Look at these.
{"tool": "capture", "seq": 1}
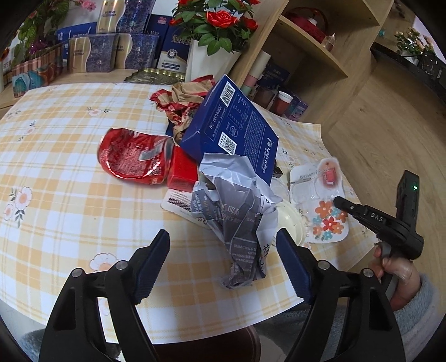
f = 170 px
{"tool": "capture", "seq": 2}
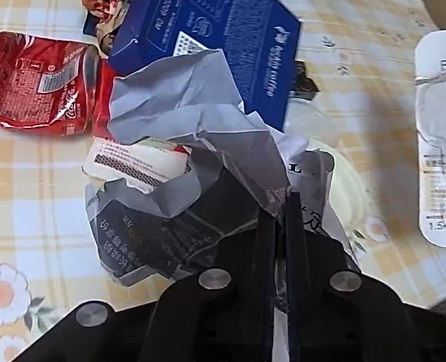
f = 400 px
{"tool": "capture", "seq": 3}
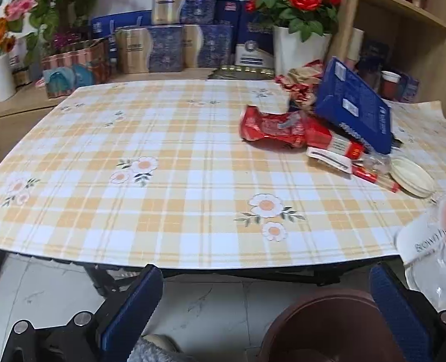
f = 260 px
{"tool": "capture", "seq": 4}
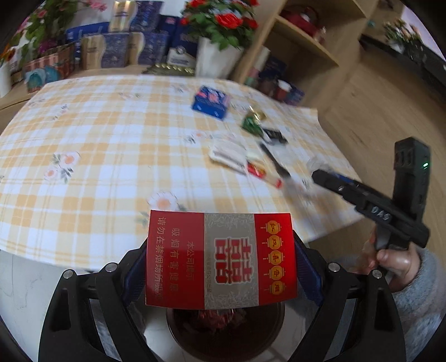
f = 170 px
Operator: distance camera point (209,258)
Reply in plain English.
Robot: Close to 8.4 cm.
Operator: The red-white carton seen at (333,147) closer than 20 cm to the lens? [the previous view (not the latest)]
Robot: no
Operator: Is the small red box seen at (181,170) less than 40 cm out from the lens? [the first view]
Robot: yes
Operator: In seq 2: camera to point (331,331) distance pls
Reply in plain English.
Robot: Depth: 6.9 cm.
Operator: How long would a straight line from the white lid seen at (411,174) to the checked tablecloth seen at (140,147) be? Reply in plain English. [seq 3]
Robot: It comes to 44.8 cm.
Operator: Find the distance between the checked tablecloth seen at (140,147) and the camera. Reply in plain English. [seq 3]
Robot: It's 37.8 cm away.
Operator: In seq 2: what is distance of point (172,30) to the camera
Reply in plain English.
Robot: 23.9 cm, roughly.
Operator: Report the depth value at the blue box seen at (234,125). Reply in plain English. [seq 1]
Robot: Estimated at 21.4 cm.
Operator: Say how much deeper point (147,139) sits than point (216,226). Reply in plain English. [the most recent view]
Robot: Roughly 17.4 cm farther from the camera.
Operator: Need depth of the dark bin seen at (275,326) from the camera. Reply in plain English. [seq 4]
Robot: Close to 27.8 cm.
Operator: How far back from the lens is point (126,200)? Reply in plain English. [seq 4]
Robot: Close to 19.1 cm.
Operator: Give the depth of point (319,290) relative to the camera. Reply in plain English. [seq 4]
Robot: Maybe 5.9 cm.
